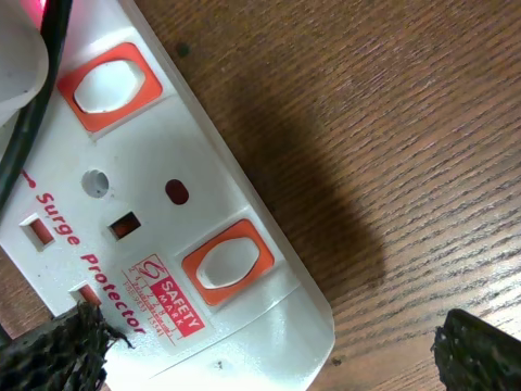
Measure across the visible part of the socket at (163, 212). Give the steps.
Real span ≈ 6.9 cm
Opposite edges: (38, 293), (238, 165)
Span in the image = √((238 − 38)² + (293 − 165)²) = 237 px
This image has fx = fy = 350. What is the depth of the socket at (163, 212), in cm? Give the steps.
Depth = focal length × real span ÷ span in the image = 350 × 6.9 ÷ 237 = 10.2 cm
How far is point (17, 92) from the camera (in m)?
0.077
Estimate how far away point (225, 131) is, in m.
0.111
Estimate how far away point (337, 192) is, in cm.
11.3
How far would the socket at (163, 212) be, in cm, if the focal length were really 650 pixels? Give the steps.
Depth = focal length × real span ÷ span in the image = 650 × 6.9 ÷ 237 = 18.9 cm
